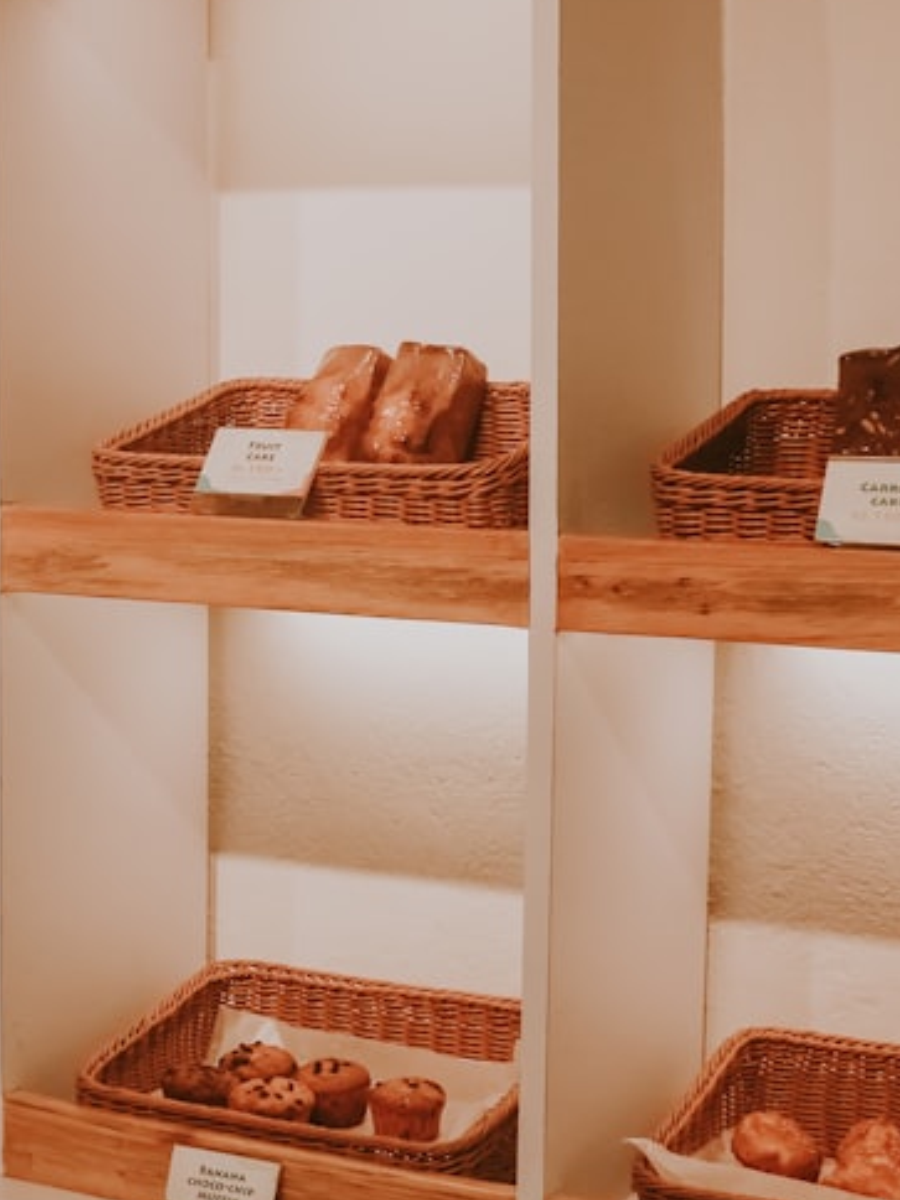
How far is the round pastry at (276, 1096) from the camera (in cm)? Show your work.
Edges: (230, 1088), (314, 1103)
Real size ≈ 8.6 cm
Size in the image = √((314 − 230)² + (1103 − 1088)²) = 85 px
Focal length ≈ 2140 px
Distance = focal length × real size / size in the image = 2140 × 8.6 / 85 = 216.5 cm
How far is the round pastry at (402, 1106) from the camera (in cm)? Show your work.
Edges: (368, 1103), (446, 1103)
Real size ≈ 7.8 cm
Size in the image = 446 − 368 = 78 px
Distance = focal length × real size / size in the image = 2140 × 7.8 / 78 = 214.0 cm
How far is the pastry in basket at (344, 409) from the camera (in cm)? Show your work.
Edges: (359, 343), (324, 459)
Real size ≈ 12.2 cm
Size in the image = √((359 − 324)² + (459 − 343)²) = 121 px
Distance = focal length × real size / size in the image = 2140 × 12.2 / 121 = 215.8 cm
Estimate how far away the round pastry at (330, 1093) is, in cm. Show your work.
Edges: (297, 1078), (372, 1078)
Real size ≈ 7.6 cm
Size in the image = 372 − 297 = 75 px
Distance = focal length × real size / size in the image = 2140 × 7.6 / 75 = 216.9 cm
